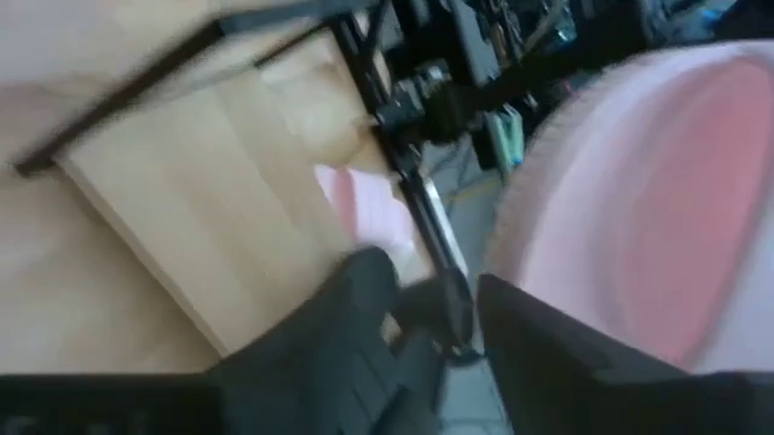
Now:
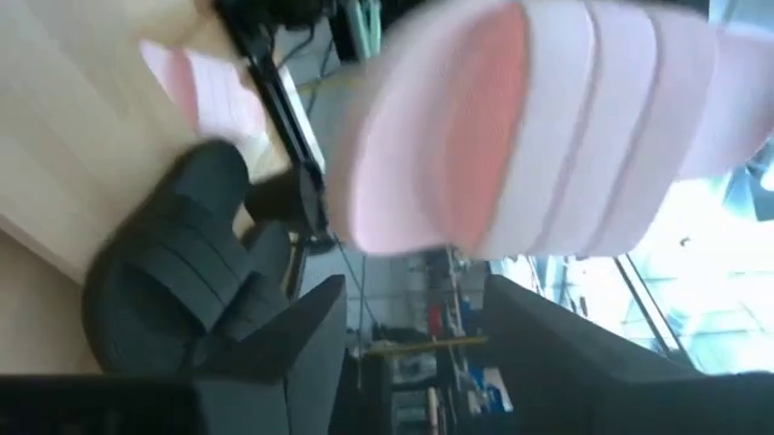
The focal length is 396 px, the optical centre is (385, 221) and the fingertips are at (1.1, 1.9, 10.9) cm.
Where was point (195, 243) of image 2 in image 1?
[349, 355]
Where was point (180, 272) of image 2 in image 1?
[335, 388]
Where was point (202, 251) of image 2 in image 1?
[355, 363]
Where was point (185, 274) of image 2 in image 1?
[339, 389]
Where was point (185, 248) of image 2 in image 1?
[340, 360]
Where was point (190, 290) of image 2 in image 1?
[340, 402]
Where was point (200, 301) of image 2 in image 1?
[348, 415]
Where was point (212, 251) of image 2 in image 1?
[363, 362]
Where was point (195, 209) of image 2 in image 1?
[351, 312]
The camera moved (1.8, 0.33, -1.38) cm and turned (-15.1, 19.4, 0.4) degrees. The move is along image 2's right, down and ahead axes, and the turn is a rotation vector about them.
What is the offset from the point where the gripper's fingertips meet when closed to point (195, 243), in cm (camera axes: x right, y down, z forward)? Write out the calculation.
In image 1: (349, 355)
Lens distortion: small, but the point shifts too little to triangulate reliably
Depth by eye ≈ 30.6 cm
Right of the camera = (x - centre x) · depth / focal length = (195 - 385) · 30.6 / 396 = -14.7 cm
Down from the camera = (y - centre y) · depth / focal length = (243 - 221) · 30.6 / 396 = 1.7 cm
Offset = (right, down, depth) - fingertips = (-14.7, 1.7, 30.6) - (1.1, 1.9, 10.9) = (-15.8, -0.2, 19.7) cm
Is that point where the fingertips would close? no
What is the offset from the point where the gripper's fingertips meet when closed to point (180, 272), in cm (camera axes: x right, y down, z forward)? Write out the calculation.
In image 1: (335, 388)
Lens distortion: small, but the point shifts too little to triangulate reliably
Depth by eye ≈ 29.1 cm
Right of the camera = (x - centre x) · depth / focal length = (180 - 385) · 29.1 / 396 = -15.1 cm
Down from the camera = (y - centre y) · depth / focal length = (272 - 221) · 29.1 / 396 = 3.7 cm
Offset = (right, down, depth) - fingertips = (-15.1, 3.7, 29.1) - (1.1, 1.9, 10.9) = (-16.2, 1.8, 18.2) cm
Is that point where the fingertips would close? no
